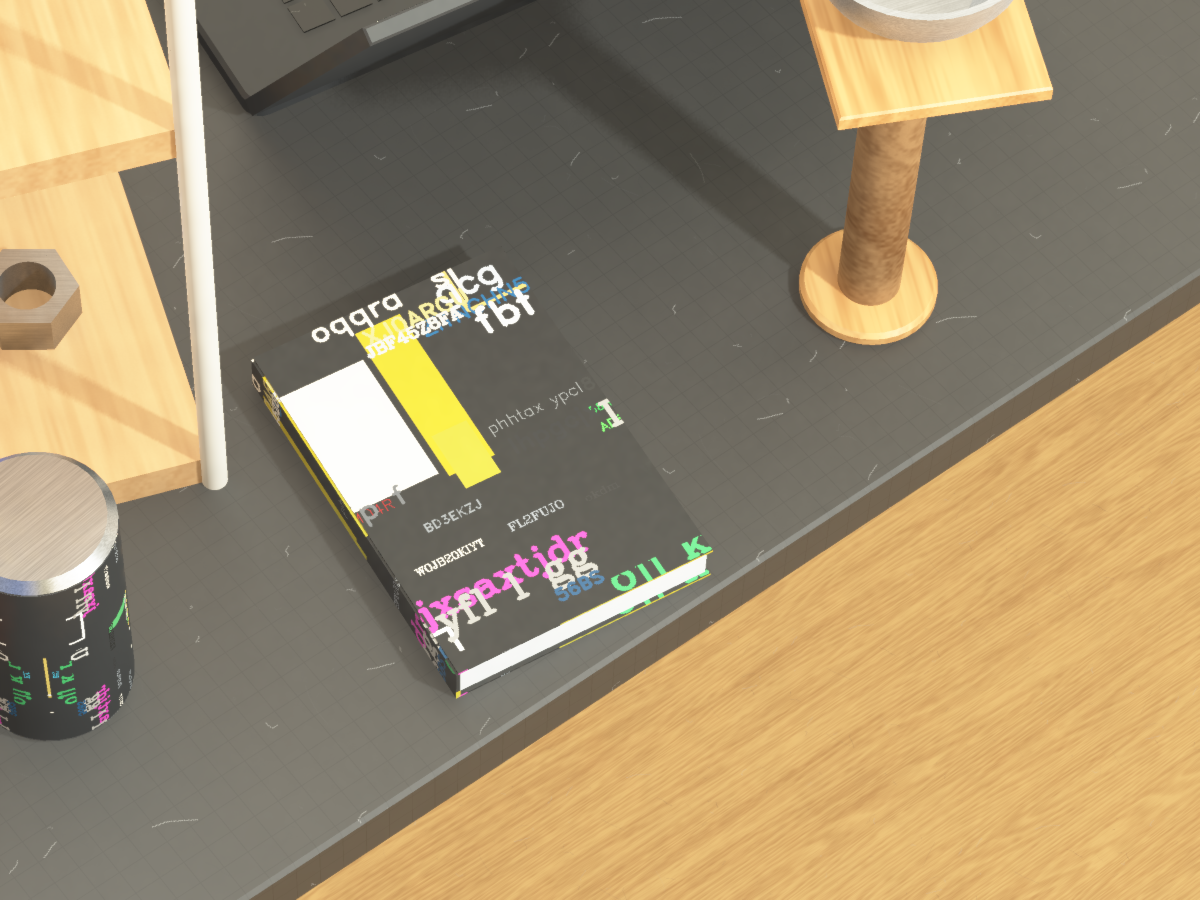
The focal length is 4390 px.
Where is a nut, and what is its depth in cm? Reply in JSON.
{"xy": [43, 318], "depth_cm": 185.2}
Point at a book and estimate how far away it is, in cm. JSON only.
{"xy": [480, 470], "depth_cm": 184.0}
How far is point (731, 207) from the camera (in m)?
1.943
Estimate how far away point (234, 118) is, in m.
1.961
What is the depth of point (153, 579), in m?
1.828
